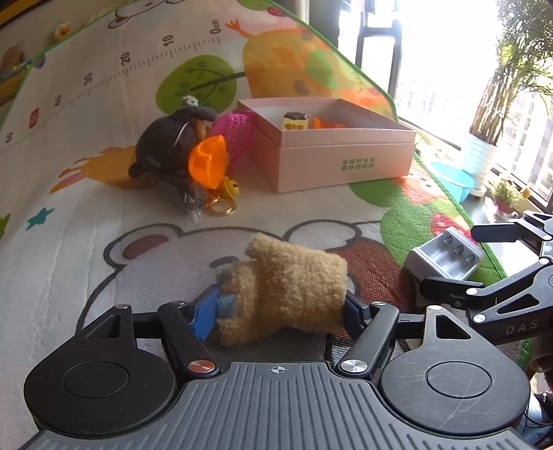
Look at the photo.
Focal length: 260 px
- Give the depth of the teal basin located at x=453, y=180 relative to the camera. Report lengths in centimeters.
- 130.3 cm
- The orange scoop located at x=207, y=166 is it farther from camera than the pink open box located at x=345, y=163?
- no
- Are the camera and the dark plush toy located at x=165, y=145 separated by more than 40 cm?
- no
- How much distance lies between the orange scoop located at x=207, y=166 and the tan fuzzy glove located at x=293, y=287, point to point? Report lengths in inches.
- 5.4 in
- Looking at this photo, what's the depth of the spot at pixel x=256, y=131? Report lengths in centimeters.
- 29.0 cm
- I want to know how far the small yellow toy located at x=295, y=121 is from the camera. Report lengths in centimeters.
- 37.4 cm
